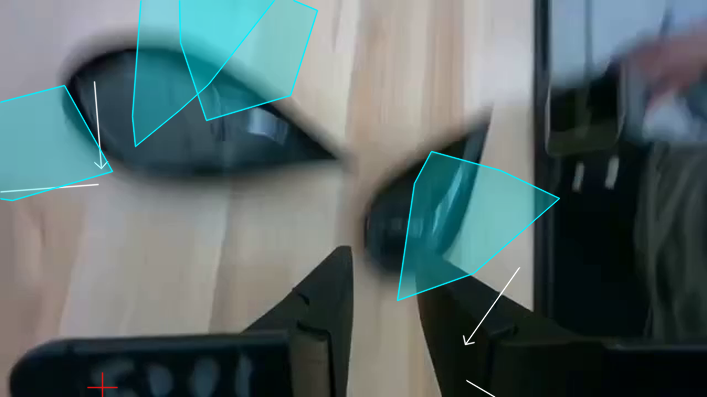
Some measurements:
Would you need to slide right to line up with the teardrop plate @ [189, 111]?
no
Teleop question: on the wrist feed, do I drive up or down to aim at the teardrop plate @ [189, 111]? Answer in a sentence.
Go up to aim at the teardrop plate @ [189, 111].
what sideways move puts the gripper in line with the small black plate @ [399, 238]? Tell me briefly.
Around 10 mm right.
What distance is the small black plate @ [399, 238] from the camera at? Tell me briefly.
169 mm or so.
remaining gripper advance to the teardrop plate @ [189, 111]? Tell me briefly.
43 mm in the pointing direction.
